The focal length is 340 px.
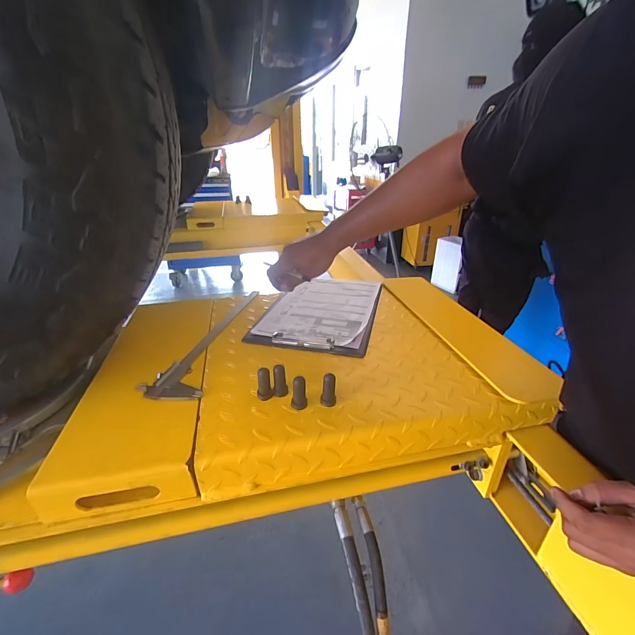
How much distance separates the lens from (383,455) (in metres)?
0.47

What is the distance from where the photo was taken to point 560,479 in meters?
0.43

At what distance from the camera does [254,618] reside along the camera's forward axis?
1.05m

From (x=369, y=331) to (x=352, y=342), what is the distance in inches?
2.03

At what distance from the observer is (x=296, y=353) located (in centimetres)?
59.5

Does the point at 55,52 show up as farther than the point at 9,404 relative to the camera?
No

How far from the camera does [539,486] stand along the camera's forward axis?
53.1 cm

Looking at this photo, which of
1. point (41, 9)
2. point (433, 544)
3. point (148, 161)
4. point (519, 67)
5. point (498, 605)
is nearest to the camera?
point (41, 9)

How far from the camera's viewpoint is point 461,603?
103.3cm

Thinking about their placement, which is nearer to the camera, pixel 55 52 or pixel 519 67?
pixel 55 52

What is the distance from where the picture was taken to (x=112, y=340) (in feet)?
1.53

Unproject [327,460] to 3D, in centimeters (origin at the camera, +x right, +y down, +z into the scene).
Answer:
(1.4, 18.7, 44.6)

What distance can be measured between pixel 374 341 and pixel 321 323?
0.12 metres

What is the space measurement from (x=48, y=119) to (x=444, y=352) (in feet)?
1.94

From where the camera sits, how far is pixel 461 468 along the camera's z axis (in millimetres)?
523

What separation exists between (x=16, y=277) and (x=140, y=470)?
25.8cm

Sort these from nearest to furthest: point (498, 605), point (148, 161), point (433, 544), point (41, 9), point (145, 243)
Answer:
point (41, 9), point (148, 161), point (145, 243), point (498, 605), point (433, 544)

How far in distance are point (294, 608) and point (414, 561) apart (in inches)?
16.19

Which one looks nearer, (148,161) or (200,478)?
(148,161)

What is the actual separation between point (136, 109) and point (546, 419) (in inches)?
25.84

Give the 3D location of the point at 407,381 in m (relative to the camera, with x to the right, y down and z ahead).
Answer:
(0.140, 0.100, 0.529)

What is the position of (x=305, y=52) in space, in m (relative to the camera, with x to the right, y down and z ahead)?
(-0.027, -0.570, 0.736)

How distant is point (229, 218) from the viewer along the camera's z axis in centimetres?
175.7
